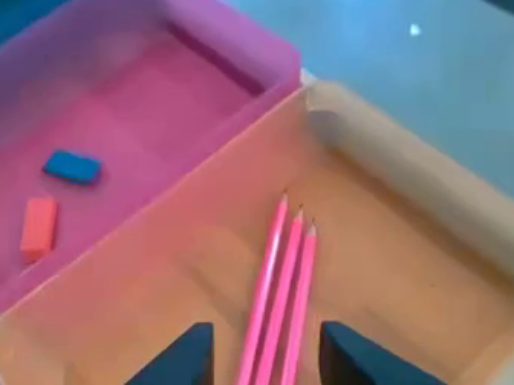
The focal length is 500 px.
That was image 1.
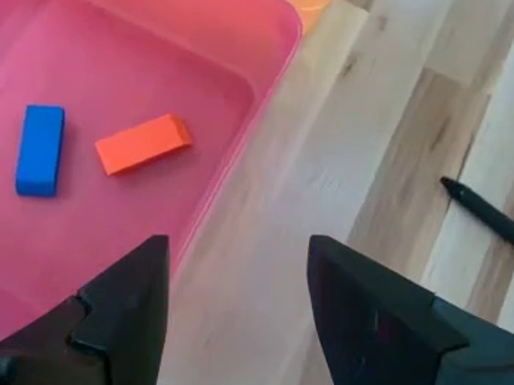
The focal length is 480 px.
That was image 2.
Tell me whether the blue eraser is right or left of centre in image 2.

left

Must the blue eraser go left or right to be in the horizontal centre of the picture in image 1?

right

